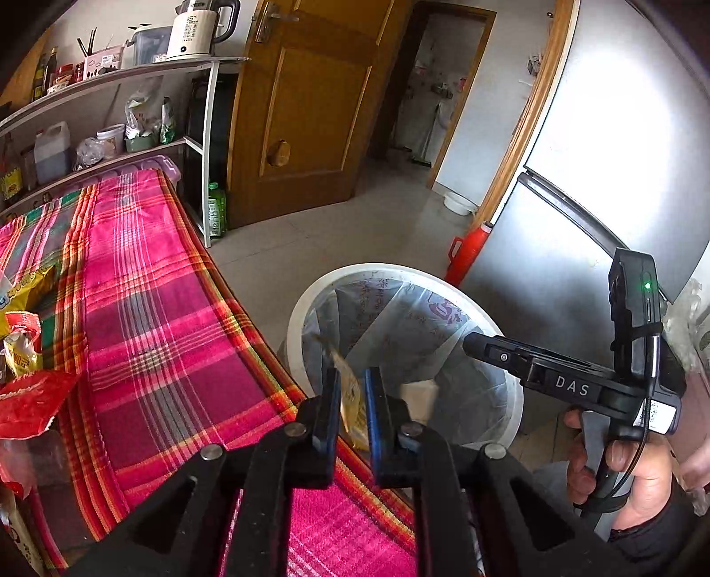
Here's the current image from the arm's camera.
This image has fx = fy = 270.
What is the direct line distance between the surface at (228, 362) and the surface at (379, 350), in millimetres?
258
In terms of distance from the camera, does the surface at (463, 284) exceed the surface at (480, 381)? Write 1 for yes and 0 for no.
1
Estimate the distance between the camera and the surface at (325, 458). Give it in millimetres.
69
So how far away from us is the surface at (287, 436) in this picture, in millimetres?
73
